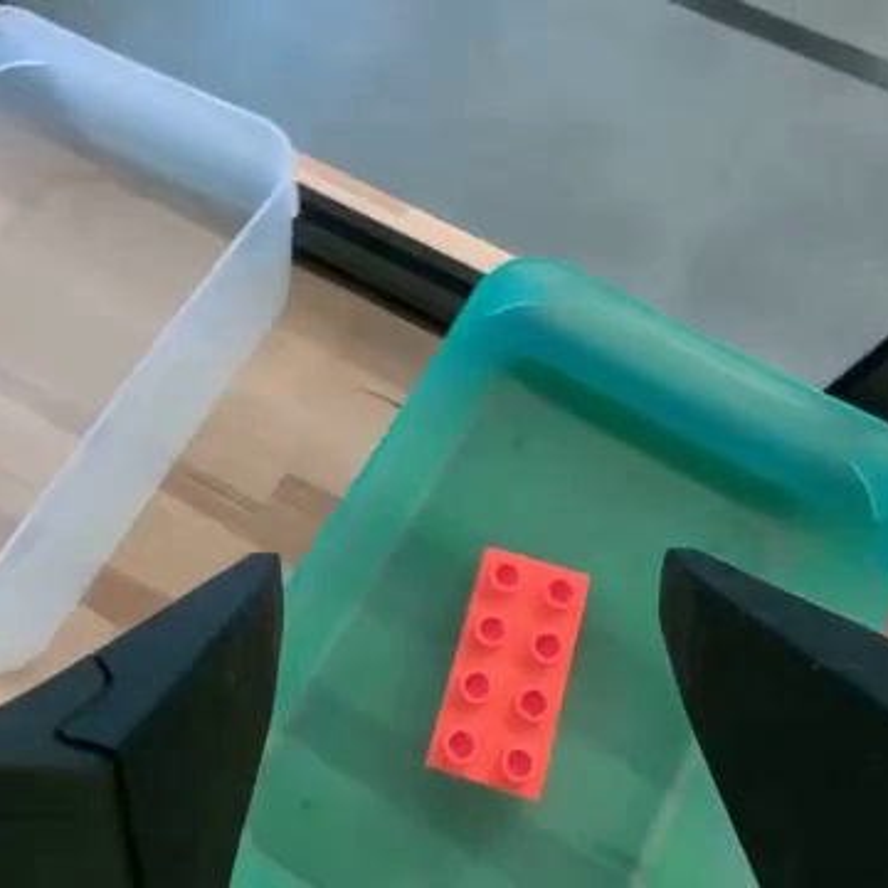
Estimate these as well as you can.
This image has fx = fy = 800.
### Determine if the end effector, advanced 20 cm along its pointing direction, would still be short of the translucent green rectangular bin located at x=847, y=482.
no

### Please report the left/right offset of the translucent green rectangular bin located at x=847, y=482 from the gripper. I need it in cm.
right: 11.6

